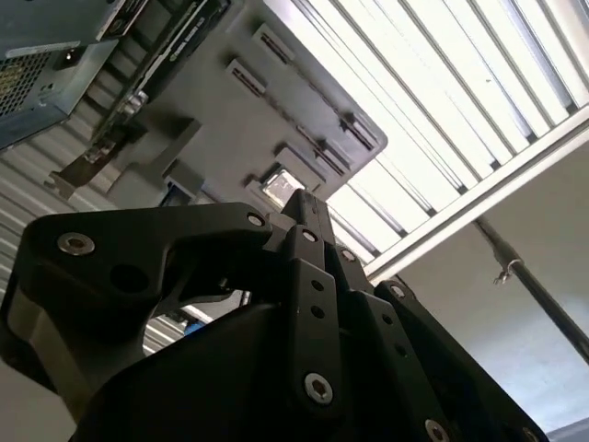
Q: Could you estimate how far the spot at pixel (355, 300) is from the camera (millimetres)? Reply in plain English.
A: The camera sees the spot at pixel (355, 300) at a depth of 97 mm.
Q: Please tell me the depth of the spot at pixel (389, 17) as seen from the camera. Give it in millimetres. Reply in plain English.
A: The camera depth at the spot at pixel (389, 17) is 303 mm.
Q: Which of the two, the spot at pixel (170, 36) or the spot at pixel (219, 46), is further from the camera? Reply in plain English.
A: For the spot at pixel (170, 36) versus the spot at pixel (219, 46), the deeper object is the spot at pixel (219, 46).
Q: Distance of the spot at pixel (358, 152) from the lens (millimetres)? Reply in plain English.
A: The camera is separated from the spot at pixel (358, 152) by 356 mm.
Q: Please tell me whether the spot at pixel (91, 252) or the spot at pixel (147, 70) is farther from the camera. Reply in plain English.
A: Of the spot at pixel (91, 252) and the spot at pixel (147, 70), the more distant from the viewpoint is the spot at pixel (147, 70).
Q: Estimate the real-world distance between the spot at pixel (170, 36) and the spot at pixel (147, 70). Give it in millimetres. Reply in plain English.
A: The straight-line distance between the spot at pixel (170, 36) and the spot at pixel (147, 70) is 29 mm.
